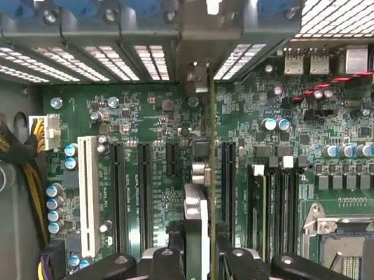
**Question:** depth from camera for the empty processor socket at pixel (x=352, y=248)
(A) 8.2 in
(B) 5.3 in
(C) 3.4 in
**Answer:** (A)

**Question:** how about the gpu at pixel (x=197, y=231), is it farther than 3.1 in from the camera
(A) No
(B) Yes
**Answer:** (B)

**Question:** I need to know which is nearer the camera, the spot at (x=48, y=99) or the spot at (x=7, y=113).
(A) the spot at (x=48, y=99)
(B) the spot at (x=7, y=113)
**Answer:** (B)

